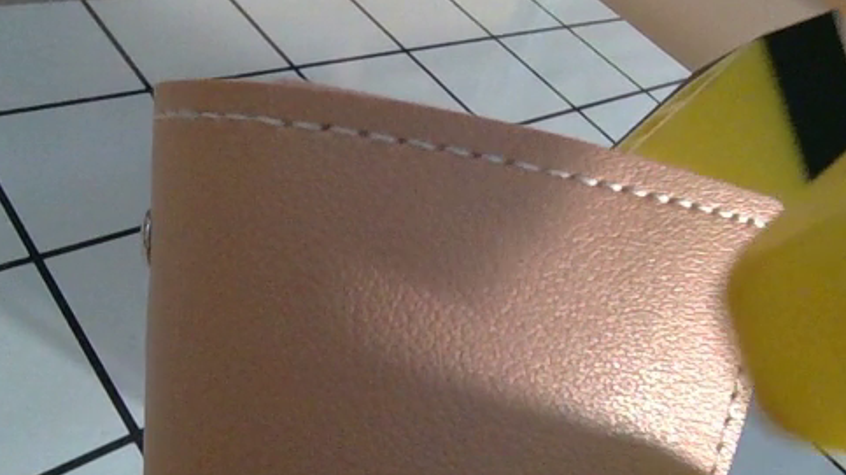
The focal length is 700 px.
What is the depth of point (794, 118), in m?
0.126
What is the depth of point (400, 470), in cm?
6.0
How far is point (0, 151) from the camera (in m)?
0.339
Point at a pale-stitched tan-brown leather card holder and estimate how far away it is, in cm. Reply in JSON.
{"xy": [447, 388], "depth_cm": 5.9}
